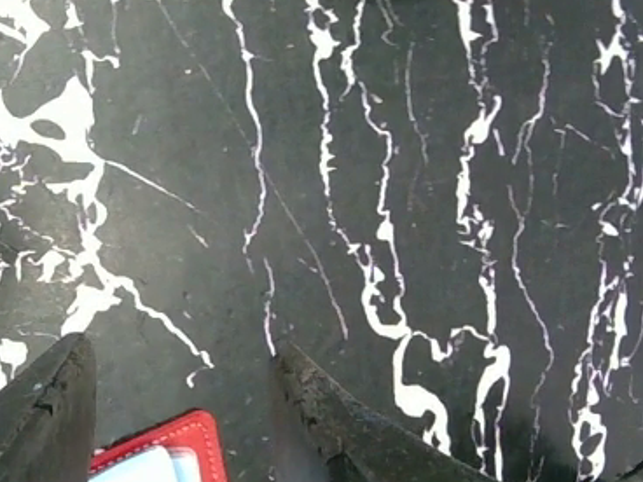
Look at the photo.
Q1. So how far is the point at column 631, row 72 from the point at column 339, row 229? Give it in cm.
A1. A straight line from the point at column 631, row 72 to the point at column 339, row 229 would be 16.9 cm long.

Q2. I'd like the distance from the camera to the point at column 11, row 68. Give it in cm.
A2. The distance from the camera to the point at column 11, row 68 is 17.8 cm.

Q3. Less than 60 cm between the lens and the point at column 325, row 96? (Y/N)
A3. Y

Q4. Note to self: check how much farther the point at column 631, row 72 is from the camera than the point at column 339, row 229. Give it in cm.
A4. In this image, the point at column 631, row 72 is behind the point at column 339, row 229 by roughly 9.2 cm.

Q5. Please report the distance between the lens and the point at column 507, row 437. Give it in cm.
A5. The distance between the camera and the point at column 507, row 437 comes out to 33.9 cm.

Q6. What's the z-distance of the point at column 376, row 346 from the camera? Give it in cm.
A6. From the lens, the point at column 376, row 346 is about 27.7 cm away.

